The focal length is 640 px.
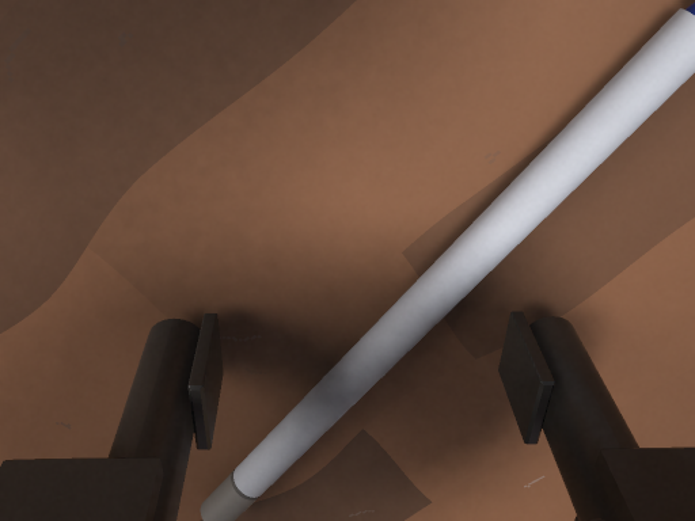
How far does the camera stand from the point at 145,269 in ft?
0.358

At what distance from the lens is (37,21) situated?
0.086 meters

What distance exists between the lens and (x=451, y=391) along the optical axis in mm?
131

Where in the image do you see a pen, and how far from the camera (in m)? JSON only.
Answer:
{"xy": [471, 257], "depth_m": 0.104}

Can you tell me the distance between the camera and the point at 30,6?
0.278 feet

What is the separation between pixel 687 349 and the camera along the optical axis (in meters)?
0.129

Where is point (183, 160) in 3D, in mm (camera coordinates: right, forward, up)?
(-25, 99, 15)

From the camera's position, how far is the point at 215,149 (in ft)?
0.321

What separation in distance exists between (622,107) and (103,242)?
8.3 cm

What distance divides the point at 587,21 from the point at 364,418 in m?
0.085

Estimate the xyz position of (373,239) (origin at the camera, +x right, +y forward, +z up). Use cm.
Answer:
(0.5, 10.9, 0.4)

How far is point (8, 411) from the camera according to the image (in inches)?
4.92

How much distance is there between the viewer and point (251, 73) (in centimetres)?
9.2
